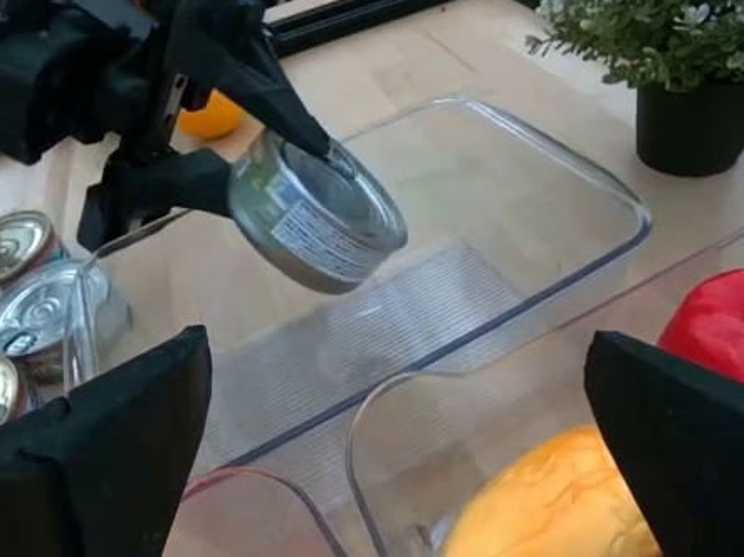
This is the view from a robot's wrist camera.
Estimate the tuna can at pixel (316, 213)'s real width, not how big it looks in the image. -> 7.5 cm, roughly.
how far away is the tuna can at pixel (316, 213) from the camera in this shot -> Roughly 21.8 cm from the viewpoint.
